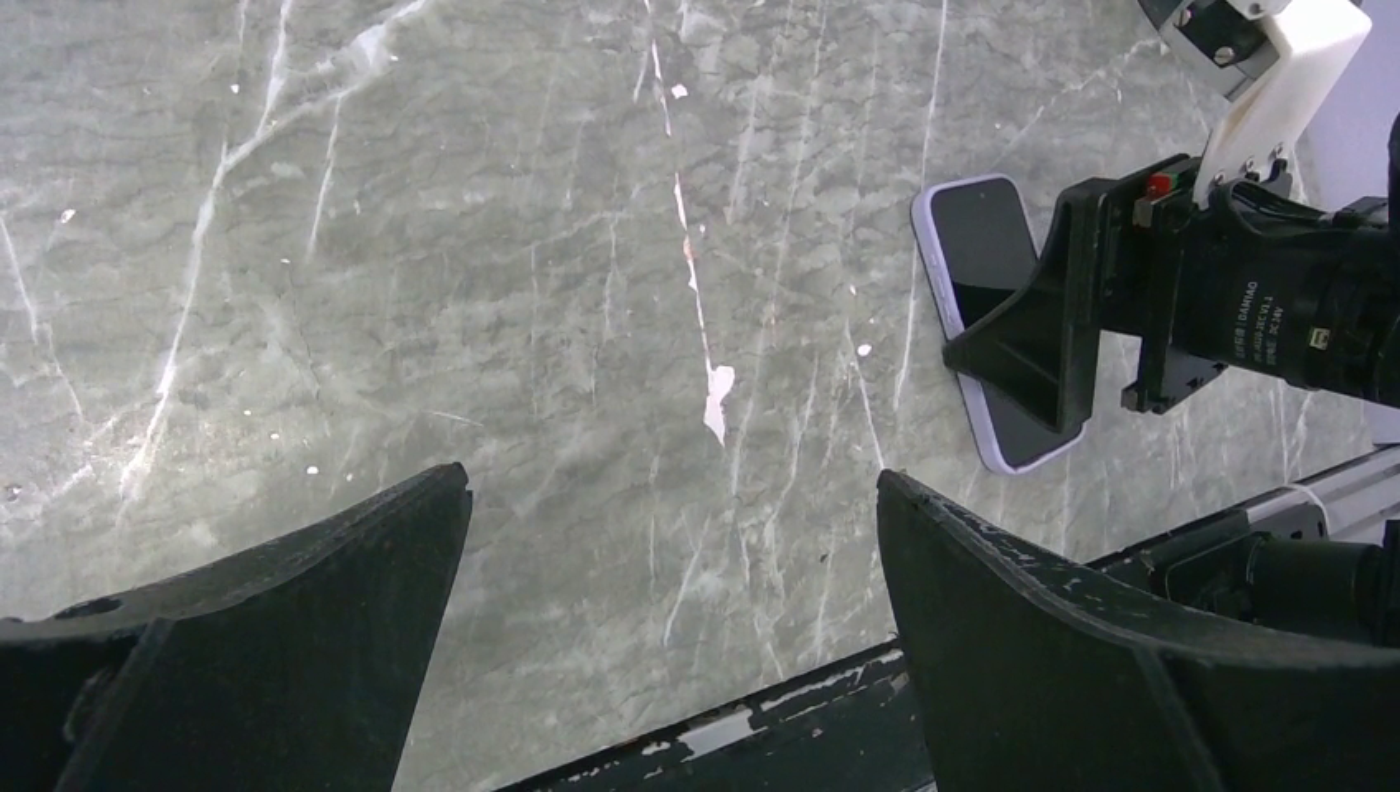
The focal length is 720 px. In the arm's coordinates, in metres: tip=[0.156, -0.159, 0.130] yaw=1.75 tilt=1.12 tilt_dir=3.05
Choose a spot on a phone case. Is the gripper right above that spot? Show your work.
Phone case: at (930, 251)
Spot straight below the gripper: (515, 496)
Gap right in the image ~ 0.200 m
Gap up in the image ~ 0.126 m
Image right, in the arm's axes = (cos(yaw), sin(yaw)) = (cos(1.75), sin(1.75)) = (-0.178, 0.984)
Image up, in the arm's axes = (-sin(yaw), cos(yaw)) = (-0.984, -0.178)
Move = gap right * image right + gap up * image up = 0.200 * (-0.178, 0.984) + 0.126 * (-0.984, -0.178) = (-0.160, 0.174) m
Goal = tip + move = (0.156, -0.159) + (-0.160, 0.174) = (-0.004, 0.015) m
Distance to move = sqrt((-0.160)**2 + 0.174**2) = 0.236 m
Lined up (within 0.02 m)? 0.236 >= 0.02, so no
